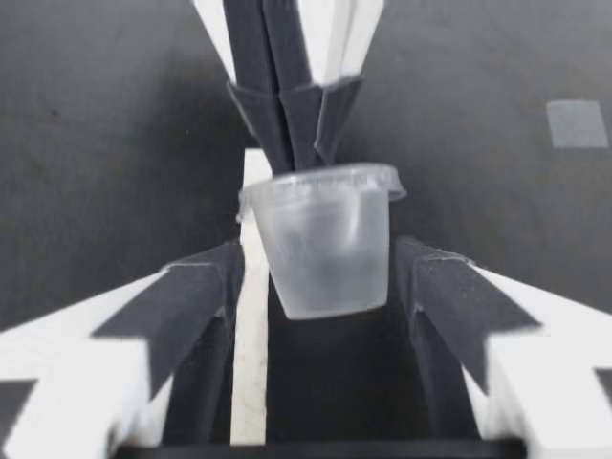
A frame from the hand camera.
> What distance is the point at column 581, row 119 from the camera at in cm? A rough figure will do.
roughly 20 cm
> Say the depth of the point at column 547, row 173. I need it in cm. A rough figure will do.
roughly 19 cm
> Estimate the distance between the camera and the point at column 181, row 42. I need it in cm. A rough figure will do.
roughly 21 cm
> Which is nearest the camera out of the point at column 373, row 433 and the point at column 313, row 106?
the point at column 313, row 106
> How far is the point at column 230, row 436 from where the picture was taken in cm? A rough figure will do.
roughly 16 cm
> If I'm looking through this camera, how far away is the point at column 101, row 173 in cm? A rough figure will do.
roughly 19 cm
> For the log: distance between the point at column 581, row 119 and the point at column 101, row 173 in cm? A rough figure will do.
roughly 16 cm
